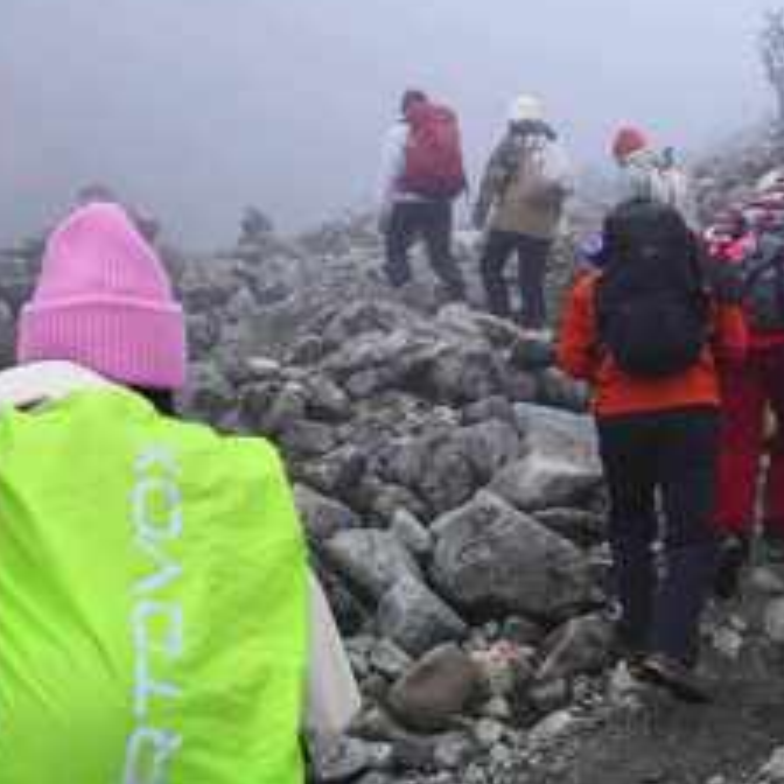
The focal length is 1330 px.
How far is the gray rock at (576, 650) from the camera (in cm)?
562.5
